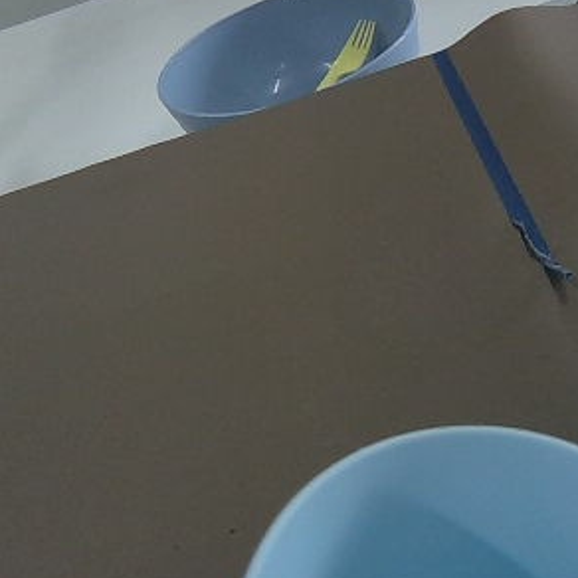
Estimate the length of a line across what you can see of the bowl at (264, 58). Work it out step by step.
Physical size ≈ 19.4 cm
Opposite edges: (160, 92), (414, 3)
Size in pixels = sqrt((414 - 160)^2 + (92 - 3)^2) = 269 px
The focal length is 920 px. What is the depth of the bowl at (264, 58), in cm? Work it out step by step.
Depth = focal length * physical size / size in pixels = 920 * 19.4 / 269 = 66.3 cm
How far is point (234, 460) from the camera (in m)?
0.357
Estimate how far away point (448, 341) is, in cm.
37.5
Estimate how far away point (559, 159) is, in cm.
45.1
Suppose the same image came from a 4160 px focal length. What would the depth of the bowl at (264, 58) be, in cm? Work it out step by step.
Depth = focal length * physical size / size in pixels = 4160 * 19.4 / 269 = 300.0 cm
